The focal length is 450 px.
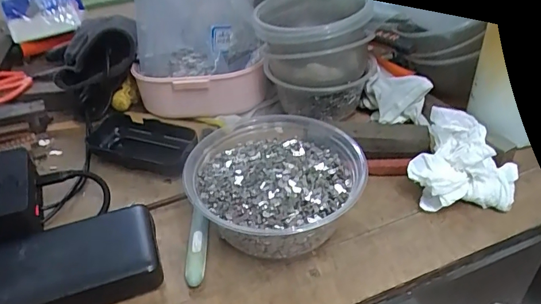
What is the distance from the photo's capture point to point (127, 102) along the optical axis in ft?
1.737

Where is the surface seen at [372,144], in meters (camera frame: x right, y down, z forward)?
(0.094, -0.007, 0.413)

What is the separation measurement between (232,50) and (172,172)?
179 millimetres

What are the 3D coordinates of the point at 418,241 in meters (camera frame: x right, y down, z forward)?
(0.115, 0.070, 0.350)

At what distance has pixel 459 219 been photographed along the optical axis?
0.367 meters

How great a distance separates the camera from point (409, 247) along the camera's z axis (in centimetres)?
34.6

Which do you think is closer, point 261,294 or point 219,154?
point 261,294

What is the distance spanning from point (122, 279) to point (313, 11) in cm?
32.6

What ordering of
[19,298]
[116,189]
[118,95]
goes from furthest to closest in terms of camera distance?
[118,95] → [116,189] → [19,298]

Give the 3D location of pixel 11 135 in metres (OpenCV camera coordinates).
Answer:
(-0.280, -0.018, 0.484)

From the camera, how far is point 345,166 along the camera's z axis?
35.1 centimetres

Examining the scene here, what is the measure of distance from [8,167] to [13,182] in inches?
0.67

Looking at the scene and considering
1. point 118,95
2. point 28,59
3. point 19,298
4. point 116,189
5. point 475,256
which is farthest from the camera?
point 28,59

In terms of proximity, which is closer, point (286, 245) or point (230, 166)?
point (286, 245)

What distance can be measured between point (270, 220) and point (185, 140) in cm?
18.3

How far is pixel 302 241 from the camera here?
12.41 inches

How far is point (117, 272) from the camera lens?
31.5 cm

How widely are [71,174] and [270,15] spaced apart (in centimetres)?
24.9

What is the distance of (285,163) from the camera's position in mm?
344

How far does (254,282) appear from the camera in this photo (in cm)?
33.0

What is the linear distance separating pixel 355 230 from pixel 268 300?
0.093 m

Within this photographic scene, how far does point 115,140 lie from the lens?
473 mm

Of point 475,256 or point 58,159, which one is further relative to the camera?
point 58,159
